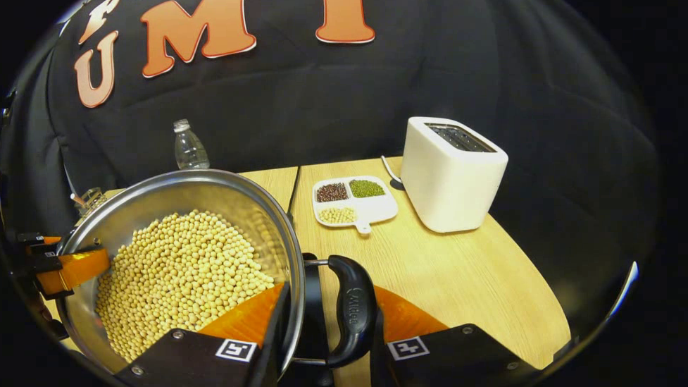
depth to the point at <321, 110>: 59.1 centimeters
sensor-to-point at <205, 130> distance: 56.4 centimeters
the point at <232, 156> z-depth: 63.3 centimeters
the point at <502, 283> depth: 27.7 centimeters
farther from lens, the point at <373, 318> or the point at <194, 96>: the point at <194, 96>
